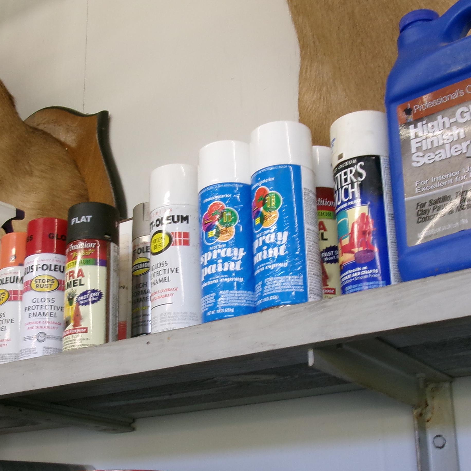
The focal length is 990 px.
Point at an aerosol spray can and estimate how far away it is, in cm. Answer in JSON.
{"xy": [283, 216], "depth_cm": 105.7}
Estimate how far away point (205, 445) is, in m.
1.417
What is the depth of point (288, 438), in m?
1.343
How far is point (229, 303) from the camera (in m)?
1.064
